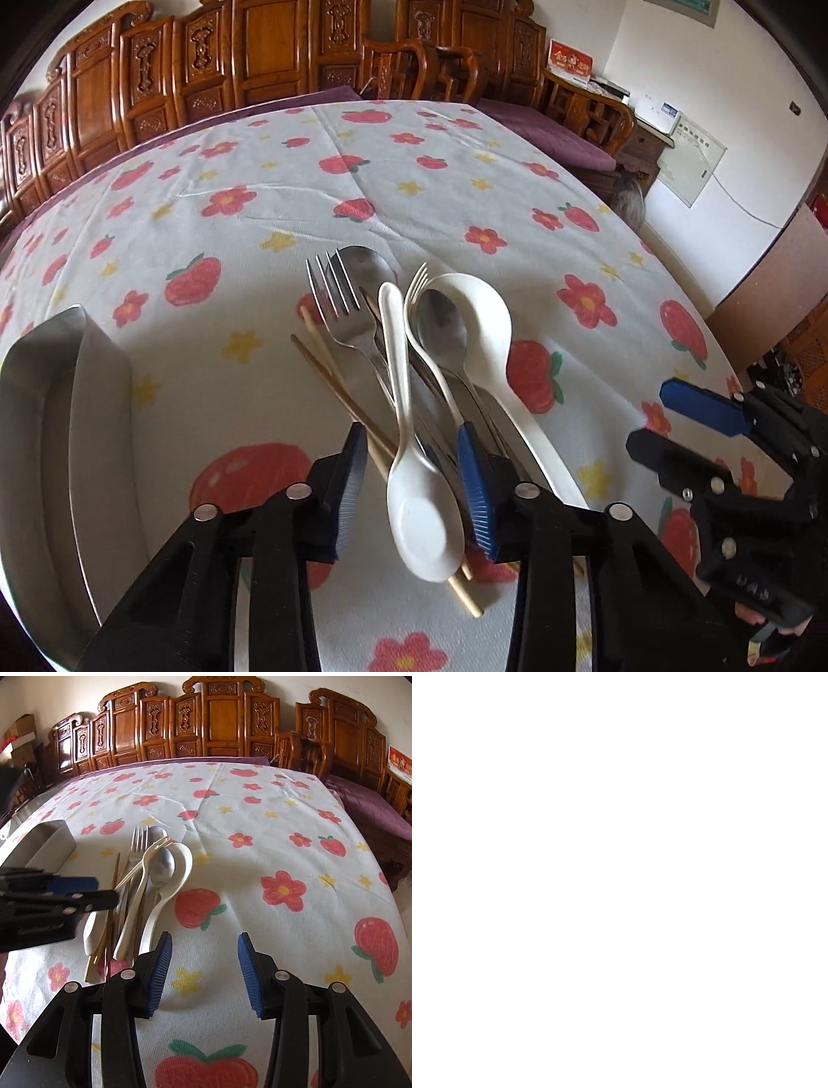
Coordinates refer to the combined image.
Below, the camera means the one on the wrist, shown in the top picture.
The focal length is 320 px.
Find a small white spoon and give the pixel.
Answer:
(417, 496)

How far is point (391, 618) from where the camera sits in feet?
0.348

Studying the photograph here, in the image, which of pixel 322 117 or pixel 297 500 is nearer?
pixel 297 500

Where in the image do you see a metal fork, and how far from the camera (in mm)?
(339,310), 173 mm

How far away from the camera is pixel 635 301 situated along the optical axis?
242mm

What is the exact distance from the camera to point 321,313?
0.171 metres

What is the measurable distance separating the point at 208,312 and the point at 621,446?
0.918 ft

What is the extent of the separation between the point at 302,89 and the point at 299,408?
116.8 cm

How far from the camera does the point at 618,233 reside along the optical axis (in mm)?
305

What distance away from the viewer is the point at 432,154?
0.326 m

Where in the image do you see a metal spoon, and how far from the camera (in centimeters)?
(442, 326), 17.3 centimeters

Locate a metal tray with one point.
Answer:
(47,414)

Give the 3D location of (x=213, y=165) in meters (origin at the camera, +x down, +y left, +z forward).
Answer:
(-0.227, 0.242, 0.280)

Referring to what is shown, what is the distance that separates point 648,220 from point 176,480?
6.437 feet

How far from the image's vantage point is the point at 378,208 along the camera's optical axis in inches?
9.84

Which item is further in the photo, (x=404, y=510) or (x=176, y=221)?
(x=176, y=221)

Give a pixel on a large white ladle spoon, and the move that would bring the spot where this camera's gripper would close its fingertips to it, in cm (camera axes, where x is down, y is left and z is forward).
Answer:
[487,320], offset (-5.2, -4.1, 4.3)

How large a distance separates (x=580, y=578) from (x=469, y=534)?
7.2cm

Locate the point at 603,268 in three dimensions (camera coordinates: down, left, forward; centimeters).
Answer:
(-8.0, -18.2, 25.8)

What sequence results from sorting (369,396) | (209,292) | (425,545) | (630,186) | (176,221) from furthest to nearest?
(630,186)
(176,221)
(209,292)
(369,396)
(425,545)

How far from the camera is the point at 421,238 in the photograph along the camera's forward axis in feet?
0.769

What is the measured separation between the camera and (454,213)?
26.1 cm
